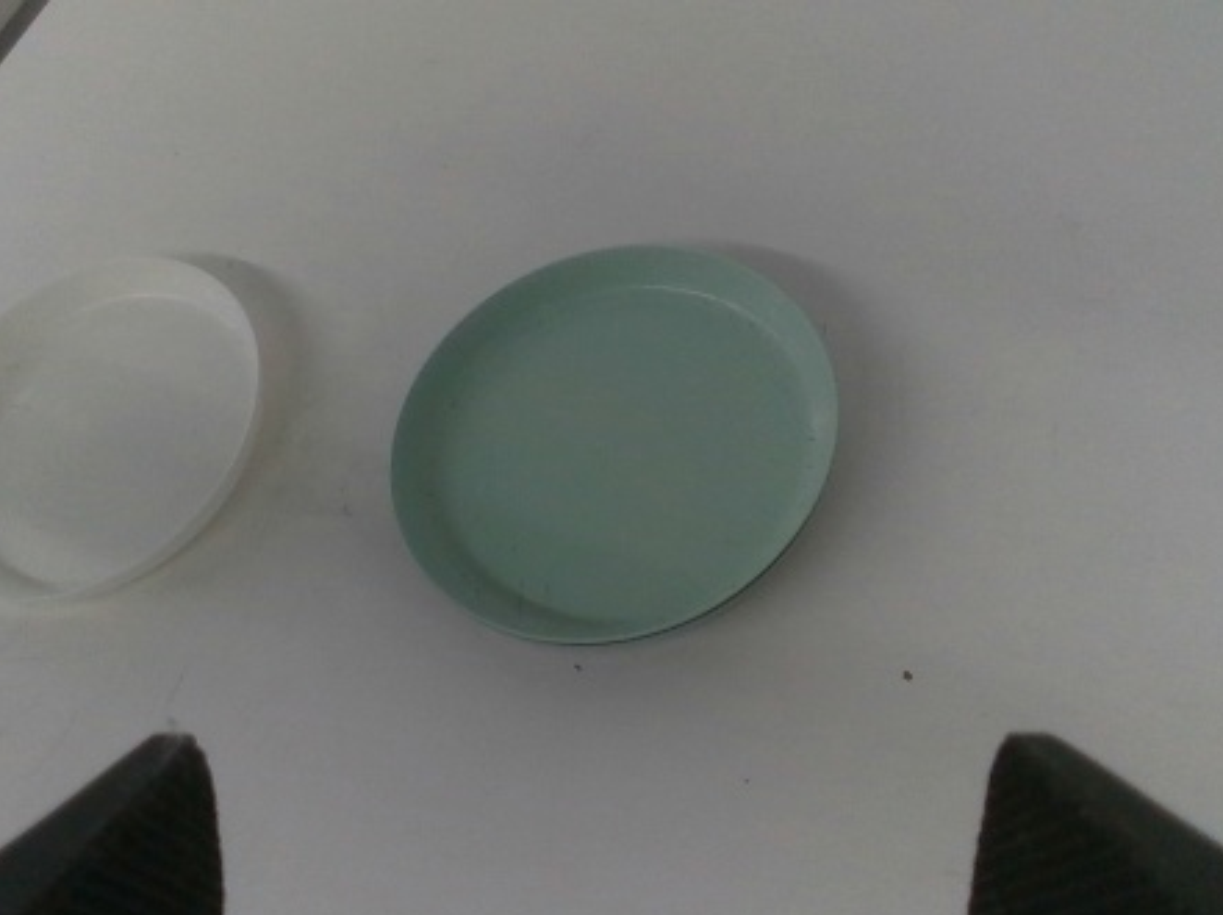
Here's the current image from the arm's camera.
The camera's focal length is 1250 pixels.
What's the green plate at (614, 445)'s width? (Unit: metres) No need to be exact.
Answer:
0.18 m
